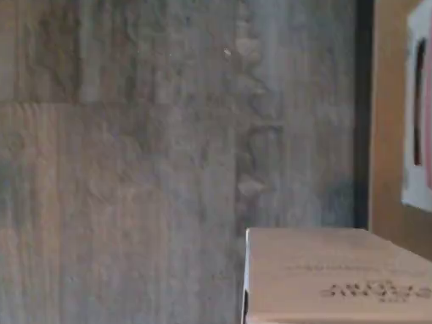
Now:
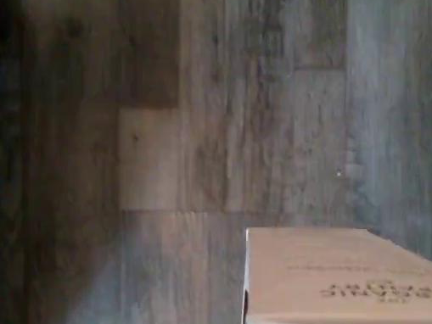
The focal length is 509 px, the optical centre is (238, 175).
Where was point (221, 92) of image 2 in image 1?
out of view
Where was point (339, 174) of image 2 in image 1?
[226, 51]
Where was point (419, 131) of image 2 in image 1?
out of view
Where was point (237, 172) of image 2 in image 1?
[93, 49]
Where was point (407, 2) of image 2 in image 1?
out of view
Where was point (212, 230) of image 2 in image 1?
[62, 126]
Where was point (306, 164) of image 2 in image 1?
[184, 37]
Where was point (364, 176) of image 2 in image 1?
[260, 54]
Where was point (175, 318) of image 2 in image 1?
[15, 243]
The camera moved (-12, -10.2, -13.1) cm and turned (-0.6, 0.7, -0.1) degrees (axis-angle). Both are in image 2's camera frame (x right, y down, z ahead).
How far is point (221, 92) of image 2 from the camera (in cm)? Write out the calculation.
Same point in image 1: out of view, so can't triangulate
Depth ≈ 53.8 cm
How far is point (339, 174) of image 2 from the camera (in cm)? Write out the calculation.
Same point in image 1: (226, 51)
Lens distortion: small
Without the rotation = (226, 51) rotated by (0.6, -0.7, 0.1) degrees = (220, 45)
Parallax in y = 45 - 174 = -129 px
Pixels from centre = 45 - 175 = -130 px
Depth = (focal length × move down - pixels from centre × move ahead) / parallax = (509 × (-10.2) - (-130) × (-13.1)) / (-129) = (-5191.8 - 1703) / (-129) = -6894.8 / (-129) = 53.4 cm
